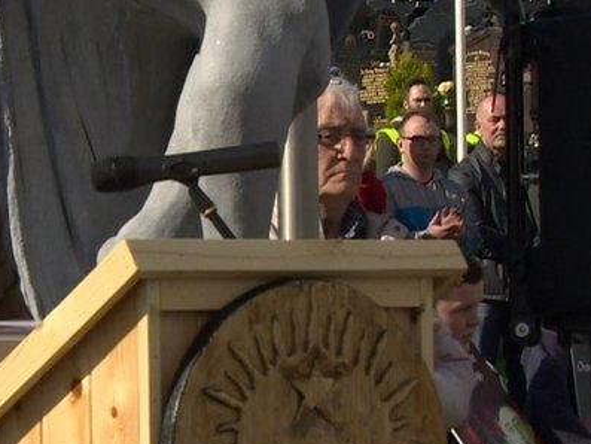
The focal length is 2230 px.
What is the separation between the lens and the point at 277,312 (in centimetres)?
254

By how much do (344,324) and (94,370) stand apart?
0.30 metres

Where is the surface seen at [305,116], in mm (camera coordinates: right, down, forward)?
(23, -229, 4884)

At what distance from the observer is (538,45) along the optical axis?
5.92m

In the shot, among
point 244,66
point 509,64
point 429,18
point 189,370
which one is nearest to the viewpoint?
point 189,370

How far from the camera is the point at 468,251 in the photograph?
860cm

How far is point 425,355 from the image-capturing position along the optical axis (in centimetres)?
276

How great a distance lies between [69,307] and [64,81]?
2.07 m

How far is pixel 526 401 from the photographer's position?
653 centimetres

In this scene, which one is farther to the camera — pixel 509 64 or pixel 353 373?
pixel 509 64

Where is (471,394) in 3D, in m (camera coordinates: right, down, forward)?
(0.45, 0.44, 5.67)

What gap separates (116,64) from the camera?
182 inches

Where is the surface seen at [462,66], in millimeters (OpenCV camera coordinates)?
(1123, -1047, 15092)

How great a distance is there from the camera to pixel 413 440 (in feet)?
8.77

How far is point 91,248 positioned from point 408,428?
2015mm

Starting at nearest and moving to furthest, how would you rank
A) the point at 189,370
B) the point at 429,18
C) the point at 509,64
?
the point at 189,370, the point at 509,64, the point at 429,18

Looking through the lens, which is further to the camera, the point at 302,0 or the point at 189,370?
the point at 302,0

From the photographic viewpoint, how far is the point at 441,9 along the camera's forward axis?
2784 centimetres

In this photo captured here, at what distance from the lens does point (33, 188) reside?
453 centimetres

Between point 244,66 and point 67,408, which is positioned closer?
point 67,408

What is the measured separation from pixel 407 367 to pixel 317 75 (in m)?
1.84

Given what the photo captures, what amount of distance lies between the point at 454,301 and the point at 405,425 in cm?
342

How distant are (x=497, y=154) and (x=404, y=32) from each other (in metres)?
19.9
